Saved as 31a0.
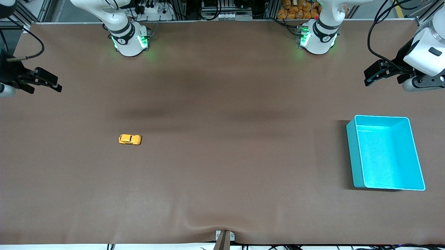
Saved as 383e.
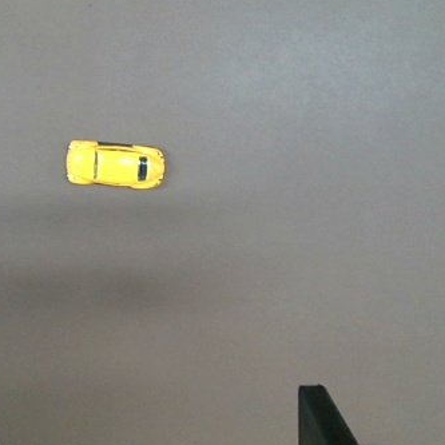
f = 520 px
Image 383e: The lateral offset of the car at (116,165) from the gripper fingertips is 0.055 meters left.
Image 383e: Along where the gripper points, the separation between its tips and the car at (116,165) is 0.397 meters.
